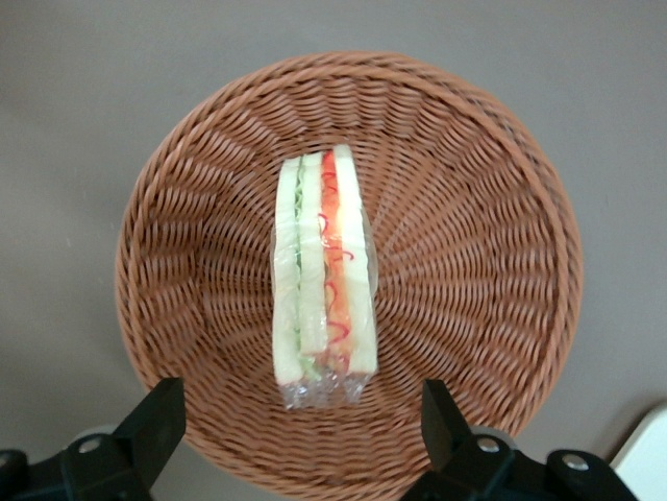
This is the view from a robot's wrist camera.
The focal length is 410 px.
In the comparison between the reddish-brown wicker basket at (490, 187) and the sandwich at (320, 273), the closer to the camera is the sandwich.
Relative to the camera, the point at (579, 435) sits at a depth of 331 millimeters.
The depth at the point at (290, 294) is 200 millimeters.
From where the picture was taken, the point at (485, 379) is about 288 millimeters away.
The camera is separated from the point at (246, 450) by 282 millimeters.
Comparing the point at (269, 278) with the point at (502, 456), the object at greater depth is the point at (269, 278).
The depth at the point at (258, 292) is 295 millimeters.
